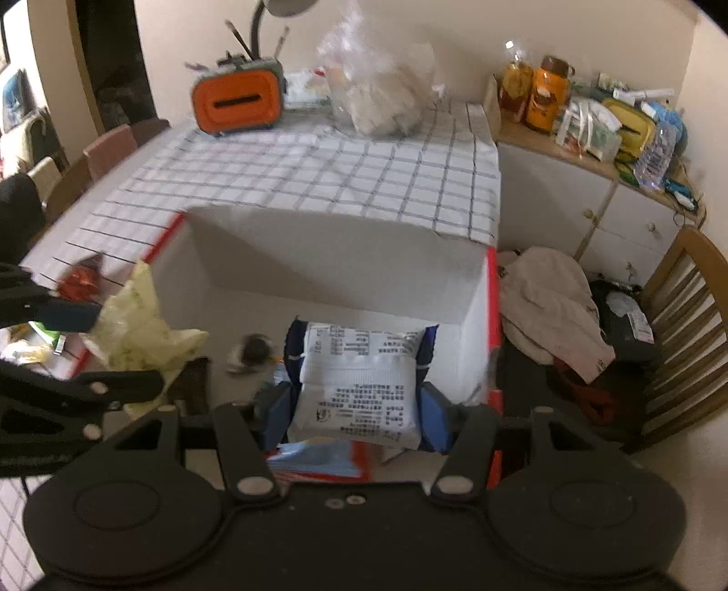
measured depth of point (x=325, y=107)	0.696 meters.
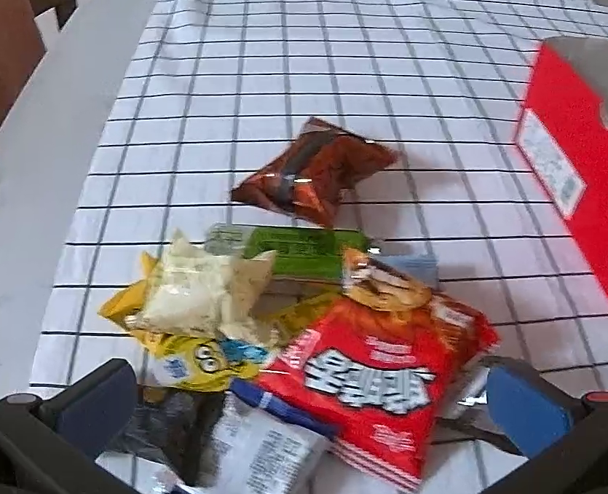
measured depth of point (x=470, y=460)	0.278 meters.
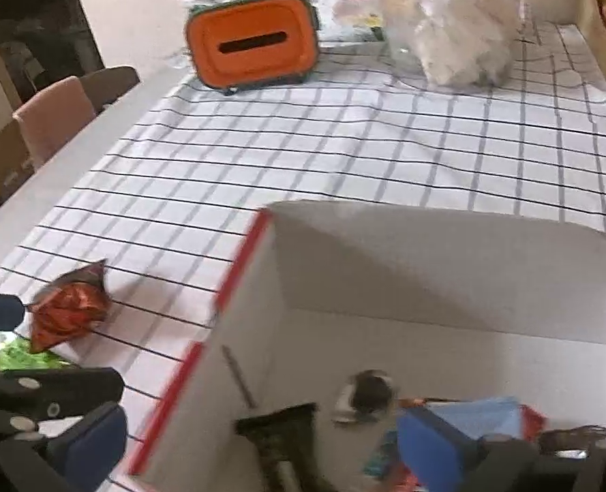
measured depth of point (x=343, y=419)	0.337 meters.
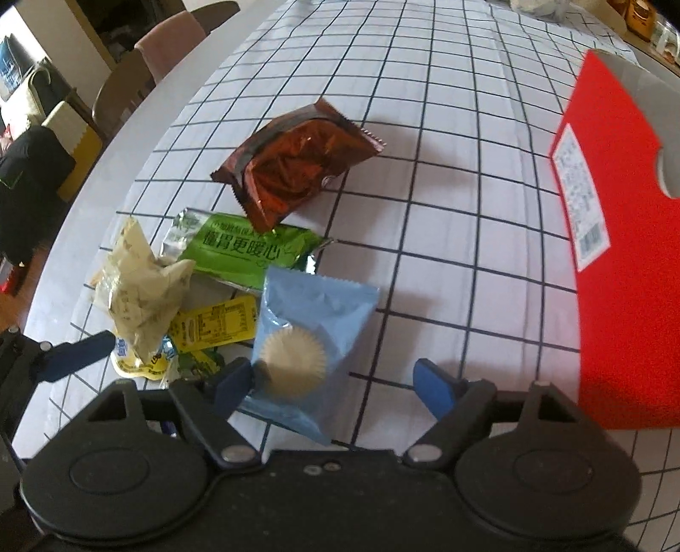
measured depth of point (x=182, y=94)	0.312 meters.
